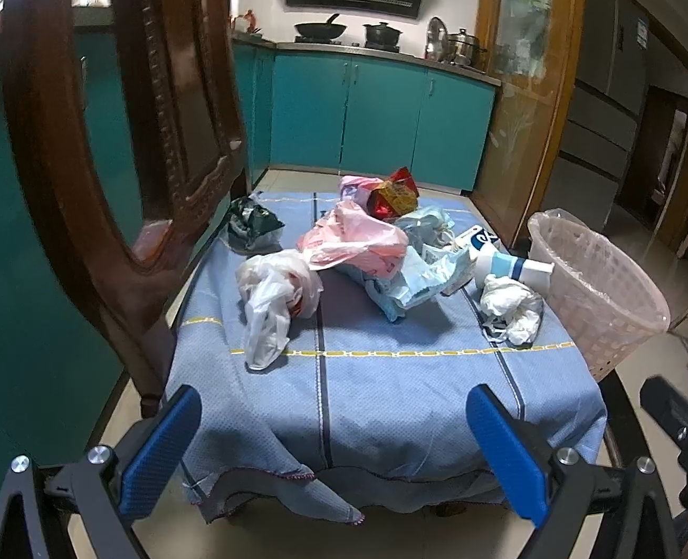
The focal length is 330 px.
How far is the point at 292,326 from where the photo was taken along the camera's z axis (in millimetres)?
285

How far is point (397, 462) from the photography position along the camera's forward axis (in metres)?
0.223

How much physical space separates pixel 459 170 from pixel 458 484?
1899 mm

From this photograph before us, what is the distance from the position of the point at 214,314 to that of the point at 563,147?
2056 millimetres

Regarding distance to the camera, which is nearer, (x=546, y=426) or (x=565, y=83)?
(x=546, y=426)

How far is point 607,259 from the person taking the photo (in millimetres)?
455

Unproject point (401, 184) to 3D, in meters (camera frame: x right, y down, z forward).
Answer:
(0.069, -0.113, 0.370)

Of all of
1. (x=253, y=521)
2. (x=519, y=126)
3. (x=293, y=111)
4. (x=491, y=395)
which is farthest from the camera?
(x=293, y=111)

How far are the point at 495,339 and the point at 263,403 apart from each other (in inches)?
8.72

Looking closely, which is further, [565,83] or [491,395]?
[565,83]

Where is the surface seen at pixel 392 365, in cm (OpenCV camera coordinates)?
(4.1, 7.1, 25.9)

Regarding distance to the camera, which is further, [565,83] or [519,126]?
[519,126]

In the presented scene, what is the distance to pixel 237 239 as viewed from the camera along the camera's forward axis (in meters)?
0.386

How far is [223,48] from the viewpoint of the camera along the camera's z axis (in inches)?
13.90

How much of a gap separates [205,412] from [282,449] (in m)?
0.059

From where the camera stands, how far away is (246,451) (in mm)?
195

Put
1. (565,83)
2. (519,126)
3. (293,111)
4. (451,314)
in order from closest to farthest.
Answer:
1. (451,314)
2. (565,83)
3. (519,126)
4. (293,111)

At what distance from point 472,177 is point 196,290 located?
1.951m

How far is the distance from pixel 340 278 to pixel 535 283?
0.205m

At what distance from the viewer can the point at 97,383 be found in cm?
53.6

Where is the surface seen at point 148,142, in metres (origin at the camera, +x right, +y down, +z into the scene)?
(-0.149, -0.108, 0.201)

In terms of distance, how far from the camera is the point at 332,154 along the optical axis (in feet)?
5.941

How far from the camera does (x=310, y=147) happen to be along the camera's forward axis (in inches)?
70.38
